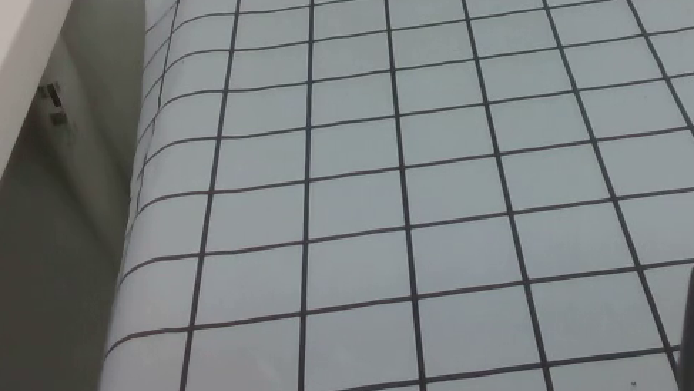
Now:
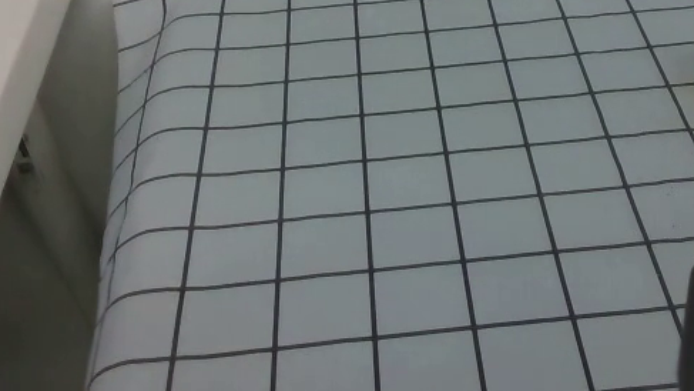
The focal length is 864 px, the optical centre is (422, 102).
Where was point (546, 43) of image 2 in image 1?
out of view
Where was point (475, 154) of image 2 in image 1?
[507, 59]
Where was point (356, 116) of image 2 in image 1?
[384, 32]
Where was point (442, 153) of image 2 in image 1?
[473, 59]
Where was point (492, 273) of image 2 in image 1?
[528, 163]
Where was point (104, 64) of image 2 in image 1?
[133, 18]
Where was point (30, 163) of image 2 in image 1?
[63, 113]
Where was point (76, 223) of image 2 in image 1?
[113, 182]
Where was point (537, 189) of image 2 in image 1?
[573, 85]
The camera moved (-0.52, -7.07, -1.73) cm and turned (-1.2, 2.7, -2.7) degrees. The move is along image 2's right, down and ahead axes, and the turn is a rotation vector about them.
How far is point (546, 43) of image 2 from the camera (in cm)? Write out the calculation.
Same point in image 1: out of view, so can't triangulate
Depth by eye ≈ 65.3 cm
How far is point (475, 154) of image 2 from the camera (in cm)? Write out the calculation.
Same point in image 1: (507, 59)
Lens distortion: small
With the camera's turn undone = (507, 59) rotated by (1.2, -2.7, 2.7) degrees = (468, 44)
Disparity in y = 44 - 154 = -110 px
Pixels from centre = 44 - 102 = -58 px
Depth = (focal length * move down - pixels from centre * move ahead) / disparity = (864 * (-7.07) - (-58) * (-1.73)) / (-110) = (-6108.48 - 100.34) / (-110) = -6208.82 / (-110) = 56.4 cm
